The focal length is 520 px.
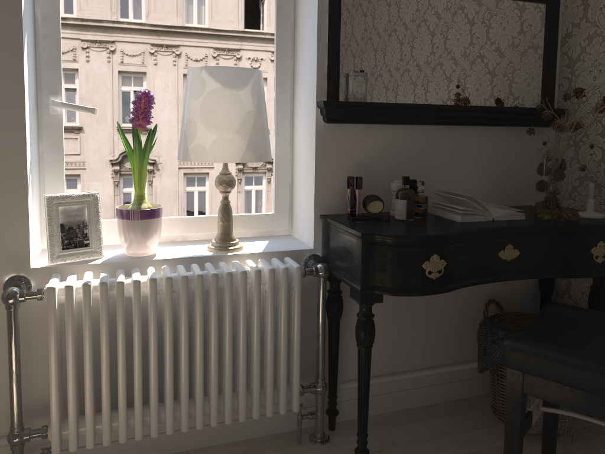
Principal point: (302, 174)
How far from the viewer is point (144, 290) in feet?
5.37

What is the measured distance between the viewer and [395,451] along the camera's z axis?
186 centimetres

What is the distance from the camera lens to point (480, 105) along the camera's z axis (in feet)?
7.01

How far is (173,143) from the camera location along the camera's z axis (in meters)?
2.00

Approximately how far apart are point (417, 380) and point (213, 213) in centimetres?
109

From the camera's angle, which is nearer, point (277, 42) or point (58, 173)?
point (58, 173)

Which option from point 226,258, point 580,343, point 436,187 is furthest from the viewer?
point 436,187

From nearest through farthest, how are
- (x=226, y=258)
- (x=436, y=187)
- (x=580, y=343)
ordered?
(x=580, y=343), (x=226, y=258), (x=436, y=187)

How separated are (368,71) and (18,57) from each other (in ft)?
3.84

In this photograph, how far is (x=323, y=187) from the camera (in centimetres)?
194

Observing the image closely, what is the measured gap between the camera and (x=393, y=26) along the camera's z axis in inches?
77.7

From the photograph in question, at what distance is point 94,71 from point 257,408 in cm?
131

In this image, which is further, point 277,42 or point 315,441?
point 277,42

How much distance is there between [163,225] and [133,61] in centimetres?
62

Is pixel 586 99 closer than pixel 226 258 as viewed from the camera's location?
No

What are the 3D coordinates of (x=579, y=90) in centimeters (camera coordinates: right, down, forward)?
(99, -30, 187)

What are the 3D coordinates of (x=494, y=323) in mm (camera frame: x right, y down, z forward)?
(757, 587, 2053)

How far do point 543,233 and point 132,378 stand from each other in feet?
4.94

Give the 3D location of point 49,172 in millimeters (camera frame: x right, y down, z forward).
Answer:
(-897, -8, 1851)

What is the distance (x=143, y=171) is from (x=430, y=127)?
1108 mm

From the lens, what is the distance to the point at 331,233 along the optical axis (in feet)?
6.11

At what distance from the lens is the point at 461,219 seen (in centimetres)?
183

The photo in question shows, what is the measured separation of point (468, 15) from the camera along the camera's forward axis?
208cm
